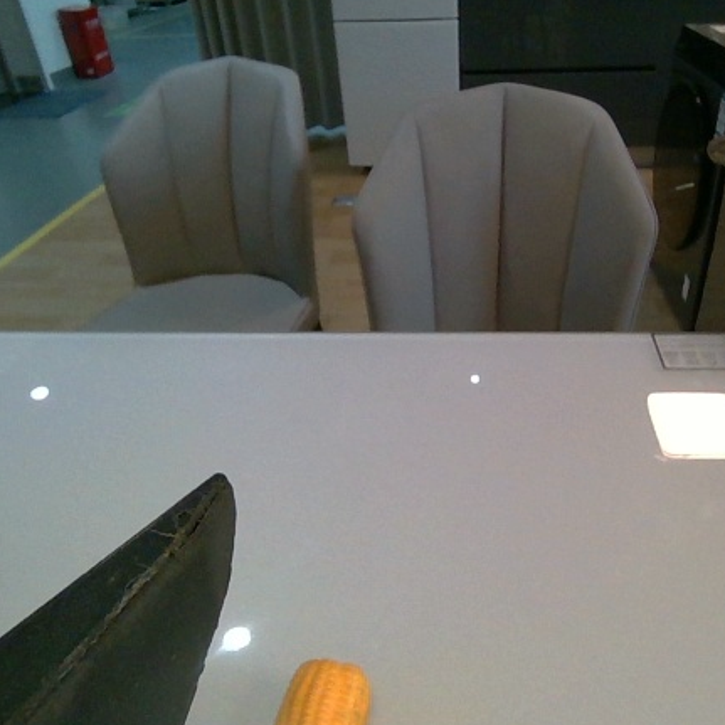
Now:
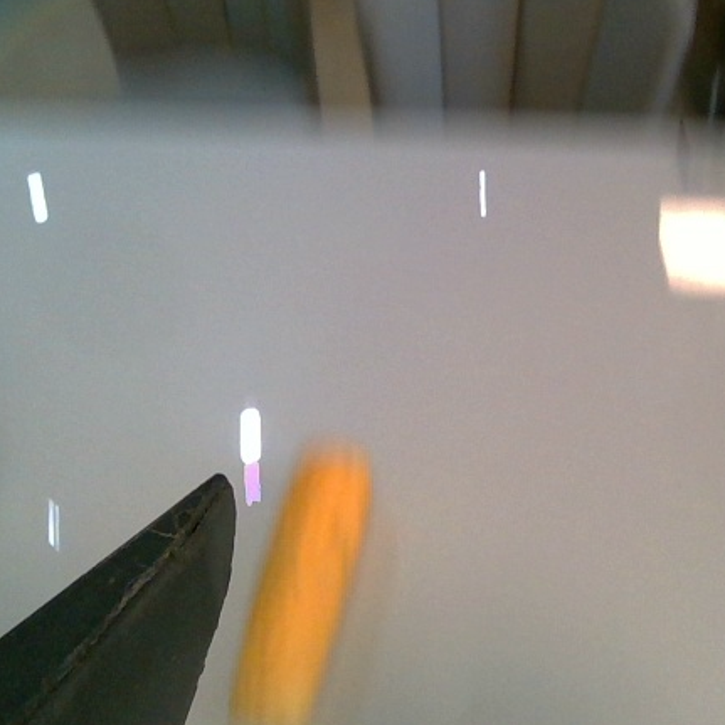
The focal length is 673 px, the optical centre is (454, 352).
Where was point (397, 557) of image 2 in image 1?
out of view
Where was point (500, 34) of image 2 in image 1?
[484, 254]
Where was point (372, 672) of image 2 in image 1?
out of view
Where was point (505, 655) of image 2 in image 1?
out of view
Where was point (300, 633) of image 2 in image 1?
out of view
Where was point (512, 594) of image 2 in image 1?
out of view
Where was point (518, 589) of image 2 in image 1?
out of view
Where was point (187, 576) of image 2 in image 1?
on the gripper
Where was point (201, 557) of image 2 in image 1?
on the gripper
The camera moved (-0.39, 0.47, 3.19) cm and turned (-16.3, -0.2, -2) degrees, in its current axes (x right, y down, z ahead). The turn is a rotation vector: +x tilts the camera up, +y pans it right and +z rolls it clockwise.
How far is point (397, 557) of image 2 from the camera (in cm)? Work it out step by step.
In image 1: out of view, so can't triangulate
Depth by eye: about 40.3 cm
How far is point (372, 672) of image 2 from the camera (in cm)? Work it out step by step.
In image 1: out of view, so can't triangulate
Depth by eye: about 36.2 cm
